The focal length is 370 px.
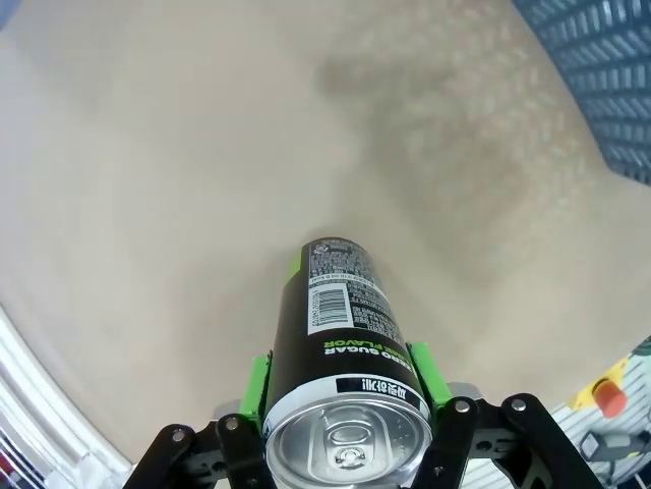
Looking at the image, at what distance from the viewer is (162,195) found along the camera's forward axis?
0.770 feet

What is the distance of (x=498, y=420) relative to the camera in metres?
0.094

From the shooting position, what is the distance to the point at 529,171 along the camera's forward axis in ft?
0.700

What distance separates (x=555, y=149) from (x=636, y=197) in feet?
0.290

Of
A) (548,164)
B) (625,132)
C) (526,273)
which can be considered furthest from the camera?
(526,273)

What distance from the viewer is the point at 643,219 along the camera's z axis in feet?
0.700

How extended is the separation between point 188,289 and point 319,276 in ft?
0.429

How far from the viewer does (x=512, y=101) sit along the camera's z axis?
0.200 metres

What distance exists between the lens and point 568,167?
8.24 inches

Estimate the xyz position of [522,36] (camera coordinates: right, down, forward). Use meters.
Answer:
(0.126, -0.138, 0.186)

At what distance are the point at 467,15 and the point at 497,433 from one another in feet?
0.734

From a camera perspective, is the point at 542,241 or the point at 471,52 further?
the point at 542,241

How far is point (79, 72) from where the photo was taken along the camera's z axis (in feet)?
0.687

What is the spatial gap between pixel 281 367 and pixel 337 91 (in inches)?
6.37

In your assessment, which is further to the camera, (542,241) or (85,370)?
(85,370)

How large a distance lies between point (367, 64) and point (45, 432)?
0.538m

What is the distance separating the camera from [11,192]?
24.3cm

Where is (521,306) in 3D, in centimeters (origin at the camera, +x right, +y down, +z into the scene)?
(14.2, 4.0, 24.2)

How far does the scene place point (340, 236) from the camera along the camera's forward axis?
0.235m

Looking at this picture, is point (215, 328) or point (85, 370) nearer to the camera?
point (215, 328)

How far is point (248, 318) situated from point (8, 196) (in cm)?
25.3

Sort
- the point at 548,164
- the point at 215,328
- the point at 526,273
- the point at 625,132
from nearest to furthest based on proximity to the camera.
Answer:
the point at 625,132
the point at 548,164
the point at 526,273
the point at 215,328

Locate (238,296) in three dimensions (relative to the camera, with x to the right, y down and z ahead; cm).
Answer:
(-6.2, 3.3, 25.4)
